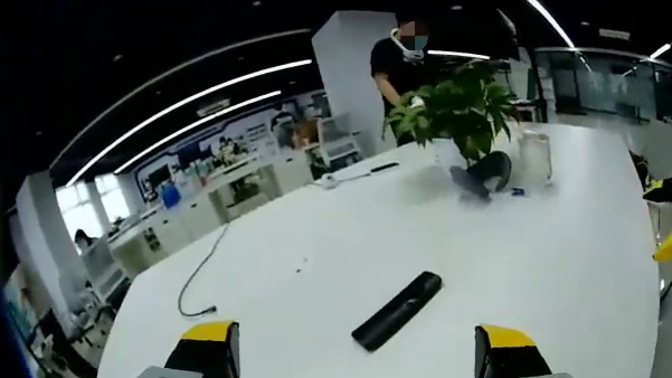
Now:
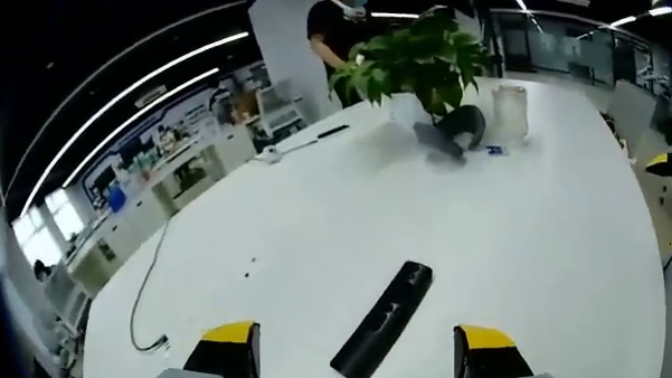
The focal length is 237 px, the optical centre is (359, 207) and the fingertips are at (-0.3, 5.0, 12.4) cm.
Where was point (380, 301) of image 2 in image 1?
[399, 295]
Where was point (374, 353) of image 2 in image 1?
[387, 330]
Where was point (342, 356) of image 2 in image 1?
[362, 329]
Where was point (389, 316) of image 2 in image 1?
[404, 306]
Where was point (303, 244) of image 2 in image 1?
[347, 254]
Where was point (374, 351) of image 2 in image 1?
[387, 328]
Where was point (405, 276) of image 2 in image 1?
[421, 281]
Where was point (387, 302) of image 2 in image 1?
[404, 297]
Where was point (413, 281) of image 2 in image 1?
[427, 285]
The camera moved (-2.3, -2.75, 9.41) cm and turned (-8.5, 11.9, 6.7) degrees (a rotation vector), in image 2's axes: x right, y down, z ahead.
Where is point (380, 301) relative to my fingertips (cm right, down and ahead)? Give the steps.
Match in image 1: (399, 295)
Lens distortion: small
With the camera's turn undone = (399, 295) rotated by (8.5, -11.9, -6.7) degrees = (356, 254)
Shift in y = 254 − 301 = -47 px
Pixels from centre = 254 − 207 = 47 px
Depth = (focal length × move down − pixels from centre × move ahead) / shift = (237 × (-2.75) − 47 × 9.41) / (-47) = (-651.75 − 442.27) / (-47) = -1094.02 / (-47) = 23.3 cm
Right of the camera ≈ 2.2 cm
Down from the camera ≈ 9.7 cm
From the fingertips = (right, down, depth) − fingertips = (2.2, 9.7, 23.3) − (-0.3, 5.0, 12.4) = (2.5, 4.7, 10.9) cm
Between the fingers? no
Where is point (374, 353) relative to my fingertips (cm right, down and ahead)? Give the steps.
Match in image 1: (387, 330)
Lens distortion: too large to triangulate
Depth by eye ≈ 19.6 cm
Right of the camera ≈ 1.4 cm
Down from the camera ≈ 14.0 cm
From the fingertips = (right, down, depth) − fingertips = (1.4, 14.0, 19.6) − (-0.3, 5.0, 12.4) = (1.7, 9.0, 7.2) cm
Between the fingers? no
